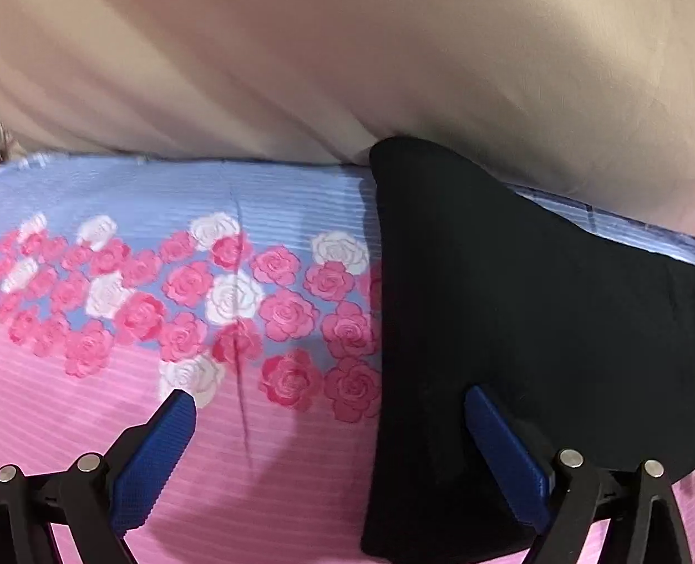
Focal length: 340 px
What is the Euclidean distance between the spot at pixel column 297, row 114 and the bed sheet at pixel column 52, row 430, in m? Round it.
0.26 m
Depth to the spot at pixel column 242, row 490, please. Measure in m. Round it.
0.13 m
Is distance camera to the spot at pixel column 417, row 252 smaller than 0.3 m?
Yep
